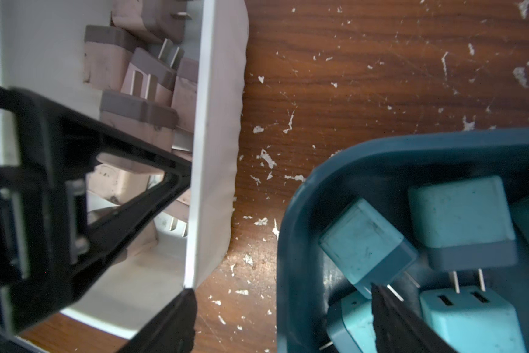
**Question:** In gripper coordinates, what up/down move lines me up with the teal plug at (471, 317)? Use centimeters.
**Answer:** Move the gripper 2.3 centimeters down.

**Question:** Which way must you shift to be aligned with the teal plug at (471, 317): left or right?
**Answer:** That's right.

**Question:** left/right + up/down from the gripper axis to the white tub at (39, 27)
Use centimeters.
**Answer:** Go 16.6 centimeters left and 11.5 centimeters up.

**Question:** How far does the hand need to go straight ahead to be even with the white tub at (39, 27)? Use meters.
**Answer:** 0.107 meters more.

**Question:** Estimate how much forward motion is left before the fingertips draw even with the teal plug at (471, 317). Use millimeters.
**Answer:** 9 millimeters from the fingertips.

